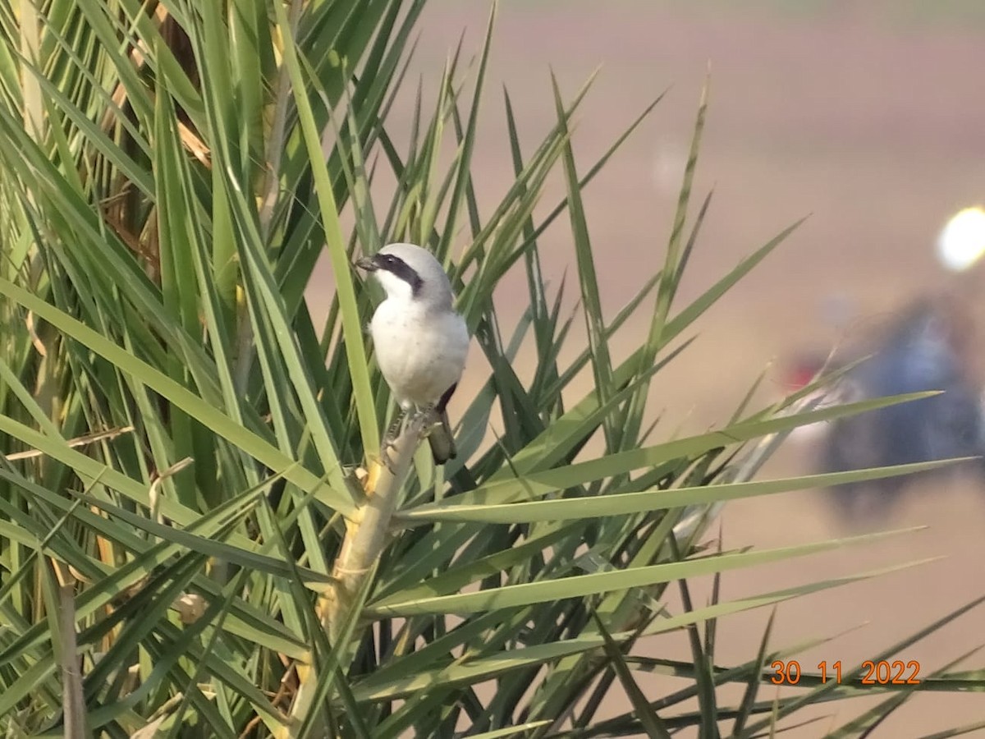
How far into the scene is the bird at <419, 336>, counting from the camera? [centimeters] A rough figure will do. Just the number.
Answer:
103
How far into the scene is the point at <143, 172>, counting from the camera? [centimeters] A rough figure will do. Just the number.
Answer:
103
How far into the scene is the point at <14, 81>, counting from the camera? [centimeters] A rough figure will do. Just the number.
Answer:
112
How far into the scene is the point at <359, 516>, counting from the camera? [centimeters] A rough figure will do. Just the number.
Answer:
91
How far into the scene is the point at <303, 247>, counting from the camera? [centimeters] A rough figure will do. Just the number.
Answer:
106
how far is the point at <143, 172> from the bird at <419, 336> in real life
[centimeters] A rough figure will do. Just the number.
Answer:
21
